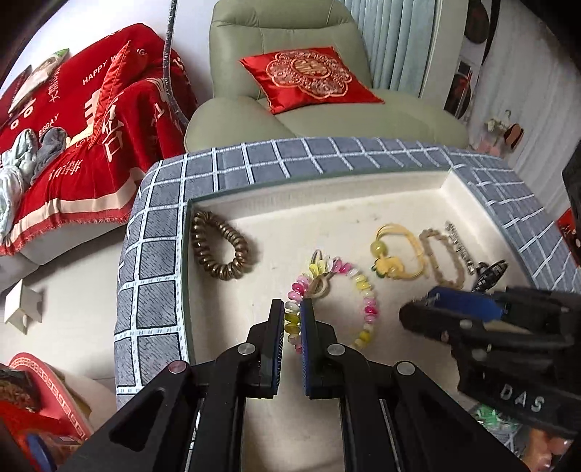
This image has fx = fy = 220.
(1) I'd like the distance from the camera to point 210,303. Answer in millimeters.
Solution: 144 millimeters
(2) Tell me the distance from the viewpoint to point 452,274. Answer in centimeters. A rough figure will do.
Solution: 16 centimeters
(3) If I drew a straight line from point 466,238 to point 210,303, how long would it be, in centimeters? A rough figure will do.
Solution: 25 centimeters
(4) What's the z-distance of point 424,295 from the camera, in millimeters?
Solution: 151 millimeters
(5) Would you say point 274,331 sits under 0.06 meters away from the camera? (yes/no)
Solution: no
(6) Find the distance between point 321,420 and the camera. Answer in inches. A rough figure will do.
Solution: 4 inches
